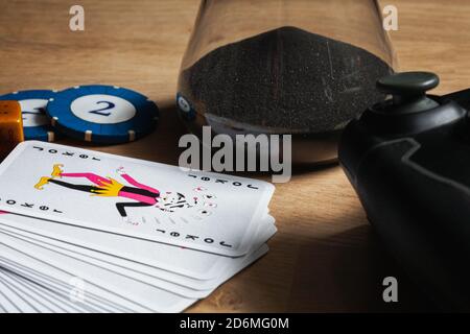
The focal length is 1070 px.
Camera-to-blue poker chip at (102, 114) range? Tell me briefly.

0.383 metres.

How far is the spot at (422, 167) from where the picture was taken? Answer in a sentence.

That's 0.286 metres.

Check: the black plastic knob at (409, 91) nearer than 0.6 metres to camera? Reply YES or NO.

YES

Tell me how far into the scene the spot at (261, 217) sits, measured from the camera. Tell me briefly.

Maybe 0.331 metres.

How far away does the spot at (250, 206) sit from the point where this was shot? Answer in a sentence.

The spot at (250, 206) sits about 0.336 metres away.

